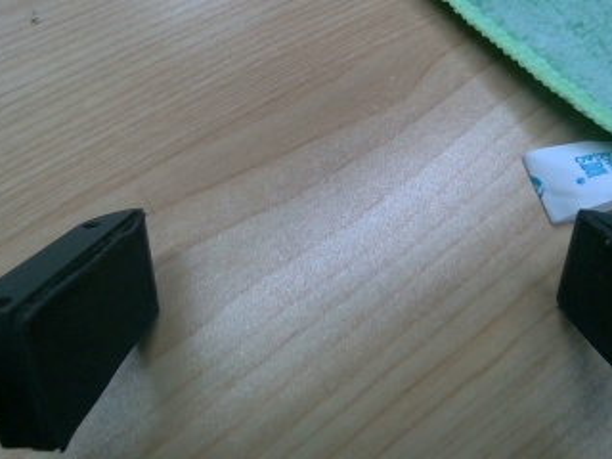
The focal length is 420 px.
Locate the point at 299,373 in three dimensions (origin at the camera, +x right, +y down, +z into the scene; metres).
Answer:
(-0.001, 0.032, 0.091)

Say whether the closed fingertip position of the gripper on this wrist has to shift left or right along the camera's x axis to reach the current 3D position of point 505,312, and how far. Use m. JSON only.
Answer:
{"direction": "right", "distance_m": 0.030}

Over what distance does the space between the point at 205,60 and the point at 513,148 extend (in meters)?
0.091

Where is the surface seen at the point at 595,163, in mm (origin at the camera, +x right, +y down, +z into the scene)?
(74, -17, 101)

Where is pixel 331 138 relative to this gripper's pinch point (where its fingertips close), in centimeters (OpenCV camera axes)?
(-1.0, -2.7, 0.2)

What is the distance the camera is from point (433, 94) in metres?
0.116

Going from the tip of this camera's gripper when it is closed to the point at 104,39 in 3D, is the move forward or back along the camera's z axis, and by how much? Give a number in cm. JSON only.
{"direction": "forward", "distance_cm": 1.8}

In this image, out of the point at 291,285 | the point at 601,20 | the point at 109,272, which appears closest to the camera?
the point at 109,272

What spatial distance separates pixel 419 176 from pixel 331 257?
0.032 m

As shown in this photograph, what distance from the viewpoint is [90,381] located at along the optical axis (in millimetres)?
68

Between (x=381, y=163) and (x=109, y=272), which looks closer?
(x=109, y=272)

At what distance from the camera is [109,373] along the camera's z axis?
73 mm

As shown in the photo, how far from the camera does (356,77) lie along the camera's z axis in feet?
0.392

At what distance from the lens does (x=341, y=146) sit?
0.111 meters

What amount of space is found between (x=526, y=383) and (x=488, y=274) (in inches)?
0.99

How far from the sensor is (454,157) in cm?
10.8

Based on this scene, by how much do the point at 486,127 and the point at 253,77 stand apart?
6.8cm

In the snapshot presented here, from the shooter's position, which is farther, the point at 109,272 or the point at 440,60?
the point at 440,60

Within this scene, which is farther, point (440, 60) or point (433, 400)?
point (440, 60)

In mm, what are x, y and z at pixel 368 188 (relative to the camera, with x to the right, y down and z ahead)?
(16, -11, 106)

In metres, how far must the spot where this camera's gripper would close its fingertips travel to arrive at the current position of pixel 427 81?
0.049

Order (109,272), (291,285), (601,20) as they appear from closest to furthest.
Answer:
1. (109,272)
2. (291,285)
3. (601,20)

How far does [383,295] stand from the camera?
0.096 m

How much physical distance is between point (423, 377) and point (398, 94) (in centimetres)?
7.6

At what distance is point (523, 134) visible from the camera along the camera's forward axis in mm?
110

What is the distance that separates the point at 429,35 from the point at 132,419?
0.424ft

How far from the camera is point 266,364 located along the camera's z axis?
0.302ft
